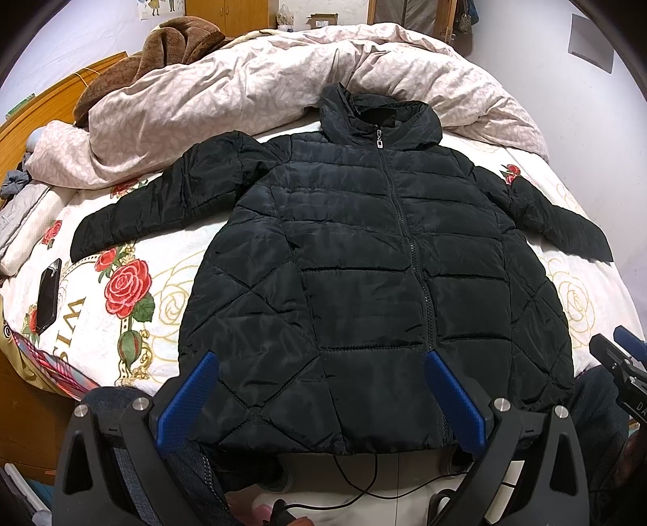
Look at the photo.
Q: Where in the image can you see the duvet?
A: 242,81
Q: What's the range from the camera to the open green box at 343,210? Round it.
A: I don't see the open green box anywhere in the frame.
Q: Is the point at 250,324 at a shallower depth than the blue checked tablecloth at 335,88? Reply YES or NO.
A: This image doesn't seem to have a blue checked tablecloth in it.
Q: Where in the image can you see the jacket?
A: 364,263
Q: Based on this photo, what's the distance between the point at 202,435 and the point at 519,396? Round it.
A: roughly 13 inches
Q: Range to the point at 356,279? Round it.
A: About 10 inches from the camera.
